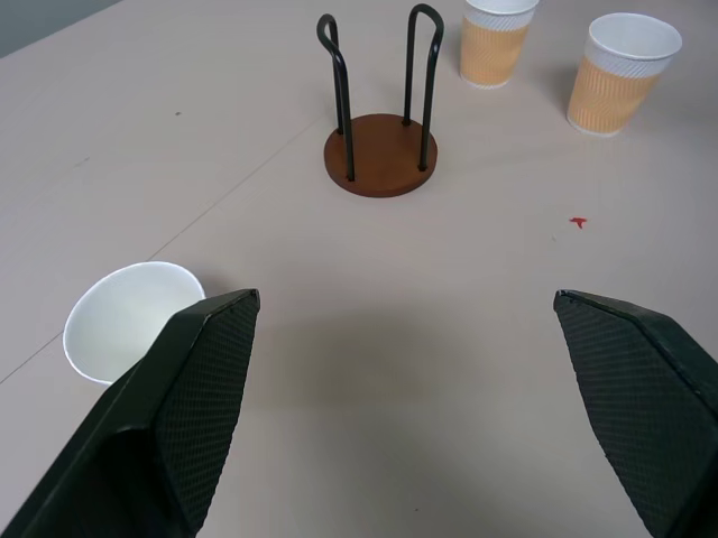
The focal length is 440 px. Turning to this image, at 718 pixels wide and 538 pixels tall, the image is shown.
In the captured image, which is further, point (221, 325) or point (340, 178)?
point (340, 178)

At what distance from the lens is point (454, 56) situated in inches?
19.34

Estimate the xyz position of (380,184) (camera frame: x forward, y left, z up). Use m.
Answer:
(0.382, -0.018, 0.075)

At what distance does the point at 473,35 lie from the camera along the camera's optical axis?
1.395 ft

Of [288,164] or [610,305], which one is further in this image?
[288,164]

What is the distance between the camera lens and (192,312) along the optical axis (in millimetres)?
80

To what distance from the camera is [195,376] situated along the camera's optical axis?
69 millimetres

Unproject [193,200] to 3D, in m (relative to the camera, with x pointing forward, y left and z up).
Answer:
(0.394, 0.148, 0.064)

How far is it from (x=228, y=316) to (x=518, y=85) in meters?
0.469

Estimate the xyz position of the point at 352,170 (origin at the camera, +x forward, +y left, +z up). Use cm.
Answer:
(37.6, 0.6, 8.6)

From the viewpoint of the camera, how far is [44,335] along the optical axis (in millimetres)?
325

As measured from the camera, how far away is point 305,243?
360mm

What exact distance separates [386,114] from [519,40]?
14.8cm

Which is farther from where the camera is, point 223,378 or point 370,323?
point 370,323

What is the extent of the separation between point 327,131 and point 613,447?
15.74 inches

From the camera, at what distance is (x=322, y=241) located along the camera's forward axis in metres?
0.361

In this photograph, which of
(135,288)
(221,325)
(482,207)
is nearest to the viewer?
(221,325)

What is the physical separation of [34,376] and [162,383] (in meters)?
0.321

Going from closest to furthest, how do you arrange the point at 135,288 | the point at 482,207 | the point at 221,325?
the point at 221,325, the point at 135,288, the point at 482,207

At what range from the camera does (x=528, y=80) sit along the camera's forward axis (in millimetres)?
463

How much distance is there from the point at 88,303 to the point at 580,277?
1.088ft

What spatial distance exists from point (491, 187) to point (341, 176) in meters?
0.131

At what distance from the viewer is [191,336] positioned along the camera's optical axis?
0.233 ft
